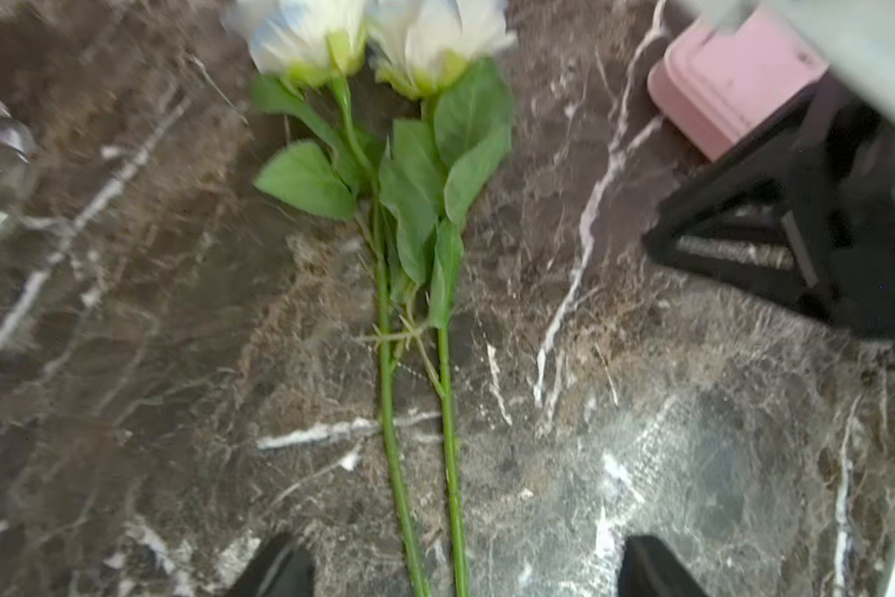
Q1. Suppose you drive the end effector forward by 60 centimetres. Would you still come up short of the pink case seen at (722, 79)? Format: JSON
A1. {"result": false}

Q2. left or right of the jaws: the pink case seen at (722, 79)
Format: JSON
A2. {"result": "right"}

